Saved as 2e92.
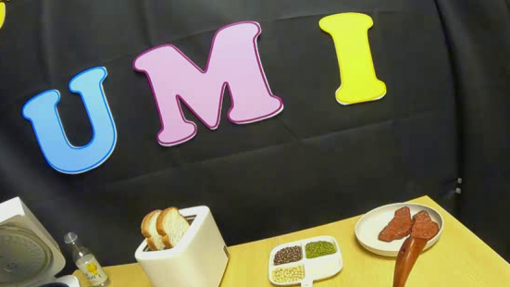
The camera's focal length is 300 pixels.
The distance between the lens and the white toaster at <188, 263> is fifty-one centimetres.
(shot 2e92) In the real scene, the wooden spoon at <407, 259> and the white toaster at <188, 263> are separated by thirty-nine centimetres, point to point.
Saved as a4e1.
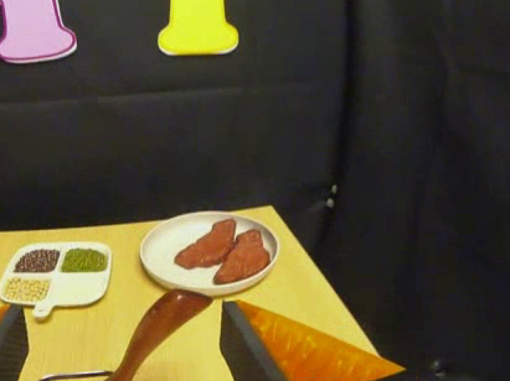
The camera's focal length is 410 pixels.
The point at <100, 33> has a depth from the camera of sixty-one centimetres.
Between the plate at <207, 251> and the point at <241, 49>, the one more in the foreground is the plate at <207, 251>.
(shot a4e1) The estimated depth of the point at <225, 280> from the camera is fifty centimetres.
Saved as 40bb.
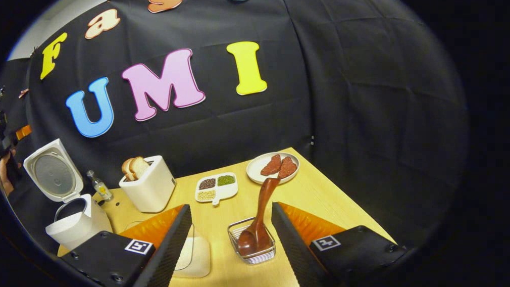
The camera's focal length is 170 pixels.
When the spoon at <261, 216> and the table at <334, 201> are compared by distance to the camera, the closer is the spoon.
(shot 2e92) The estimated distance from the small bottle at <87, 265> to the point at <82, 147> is thirty-eight centimetres.
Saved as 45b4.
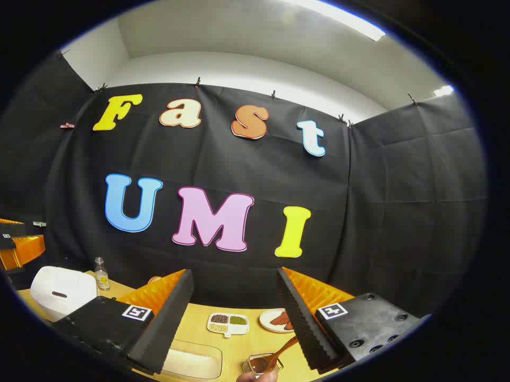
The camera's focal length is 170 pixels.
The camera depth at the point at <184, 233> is seventy-one centimetres.
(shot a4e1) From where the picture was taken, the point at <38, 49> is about fifty-eight centimetres away.
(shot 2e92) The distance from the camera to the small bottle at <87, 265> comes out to sixty-four centimetres.
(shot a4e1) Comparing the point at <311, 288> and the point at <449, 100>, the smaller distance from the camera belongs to the point at <311, 288>.
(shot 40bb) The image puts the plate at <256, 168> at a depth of sixty-three centimetres.
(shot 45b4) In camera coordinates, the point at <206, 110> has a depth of eighty-two centimetres.
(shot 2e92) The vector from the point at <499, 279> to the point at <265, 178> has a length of sixty-four centimetres.
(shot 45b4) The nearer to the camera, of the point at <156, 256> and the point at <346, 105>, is the point at <156, 256>.
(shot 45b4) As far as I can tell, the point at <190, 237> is seventy-one centimetres from the camera.
